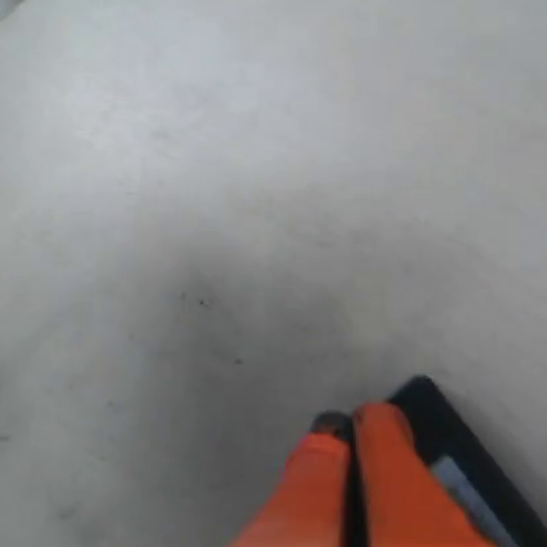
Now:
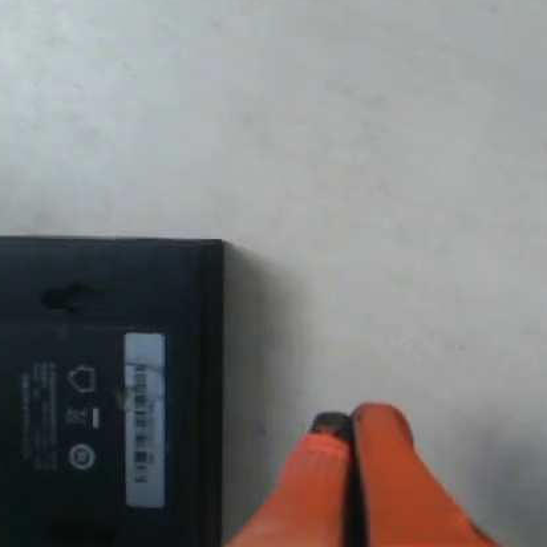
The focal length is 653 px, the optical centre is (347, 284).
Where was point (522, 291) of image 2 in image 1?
out of view
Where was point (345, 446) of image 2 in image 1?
on the gripper
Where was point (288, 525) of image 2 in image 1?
on the gripper
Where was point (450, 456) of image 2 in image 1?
out of view
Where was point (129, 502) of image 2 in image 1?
out of view
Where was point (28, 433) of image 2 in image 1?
out of view
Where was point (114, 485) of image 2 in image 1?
out of view
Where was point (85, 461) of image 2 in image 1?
out of view
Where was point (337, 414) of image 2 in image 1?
on the gripper
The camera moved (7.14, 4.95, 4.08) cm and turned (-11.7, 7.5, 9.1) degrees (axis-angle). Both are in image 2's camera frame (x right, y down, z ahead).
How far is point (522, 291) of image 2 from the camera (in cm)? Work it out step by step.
In image 1: out of view, so can't triangulate
Depth ~ 16.7 cm
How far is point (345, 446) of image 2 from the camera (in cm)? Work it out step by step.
In image 1: it moves with the camera, so can't triangulate
Depth ~ 10.1 cm
